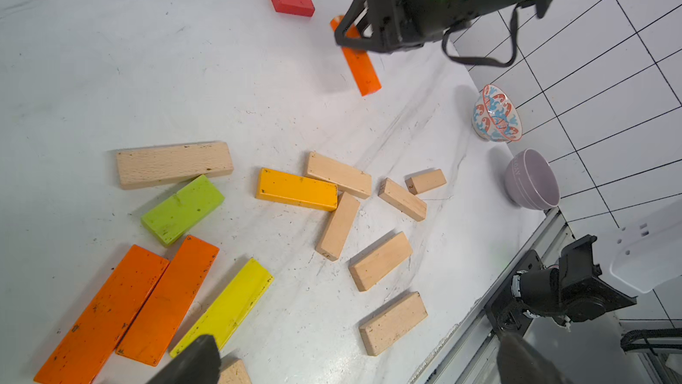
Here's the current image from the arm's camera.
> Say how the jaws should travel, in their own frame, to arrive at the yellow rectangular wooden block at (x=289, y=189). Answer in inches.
Left 2.6 inches, then down 2.4 inches, then forward 8.5 inches.
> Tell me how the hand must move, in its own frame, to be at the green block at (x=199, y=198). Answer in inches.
Left 5.4 inches, then down 1.7 inches, then forward 6.6 inches.
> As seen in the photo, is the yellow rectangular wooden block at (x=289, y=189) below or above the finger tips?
Above.
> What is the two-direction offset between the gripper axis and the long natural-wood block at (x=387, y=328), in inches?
Right 1.6 inches, then down 7.5 inches.
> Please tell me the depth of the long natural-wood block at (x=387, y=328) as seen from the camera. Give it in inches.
12.6 inches.
